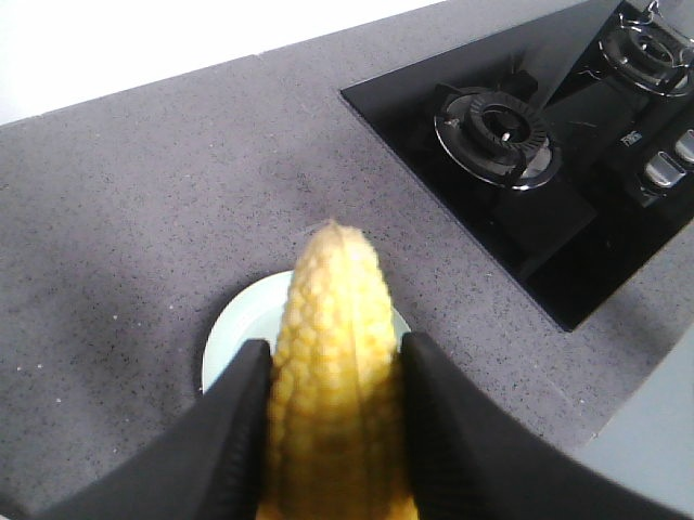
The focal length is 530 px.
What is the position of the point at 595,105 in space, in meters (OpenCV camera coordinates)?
(0.392, -0.195, 0.804)

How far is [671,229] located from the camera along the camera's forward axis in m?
0.69

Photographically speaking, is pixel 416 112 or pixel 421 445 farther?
pixel 416 112

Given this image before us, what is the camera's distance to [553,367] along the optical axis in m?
0.53

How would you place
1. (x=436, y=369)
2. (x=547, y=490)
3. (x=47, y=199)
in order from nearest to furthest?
(x=547, y=490) → (x=436, y=369) → (x=47, y=199)

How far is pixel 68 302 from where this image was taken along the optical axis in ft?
1.51

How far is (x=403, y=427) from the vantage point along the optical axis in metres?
0.08

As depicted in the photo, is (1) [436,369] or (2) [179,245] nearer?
(1) [436,369]

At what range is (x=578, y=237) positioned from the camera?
2.082 ft

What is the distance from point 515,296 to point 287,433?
532mm

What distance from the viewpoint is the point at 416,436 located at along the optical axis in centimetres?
7.7

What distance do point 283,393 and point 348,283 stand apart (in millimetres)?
24

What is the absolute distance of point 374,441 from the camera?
76 mm

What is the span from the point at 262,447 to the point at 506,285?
539 millimetres

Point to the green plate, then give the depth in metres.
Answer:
[241, 326], 0.455 metres

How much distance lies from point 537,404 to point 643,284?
227mm

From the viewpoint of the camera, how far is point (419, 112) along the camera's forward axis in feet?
2.31

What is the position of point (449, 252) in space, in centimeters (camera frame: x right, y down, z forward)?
(12.7, 1.8, 58.3)
